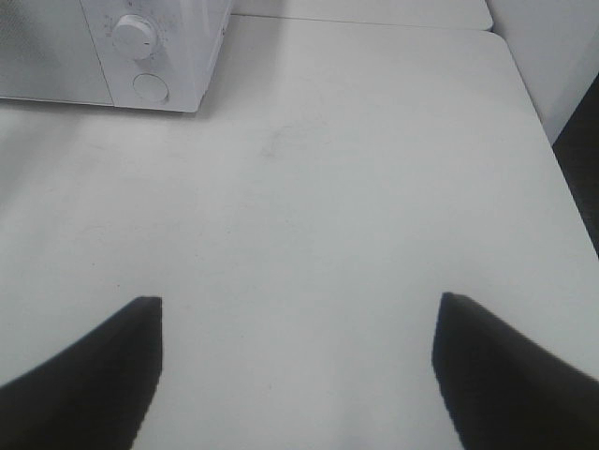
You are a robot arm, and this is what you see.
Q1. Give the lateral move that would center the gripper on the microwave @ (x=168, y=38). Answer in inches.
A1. 4.6 inches to the left.

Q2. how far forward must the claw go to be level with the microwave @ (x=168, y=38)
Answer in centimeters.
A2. 37.8 centimeters.

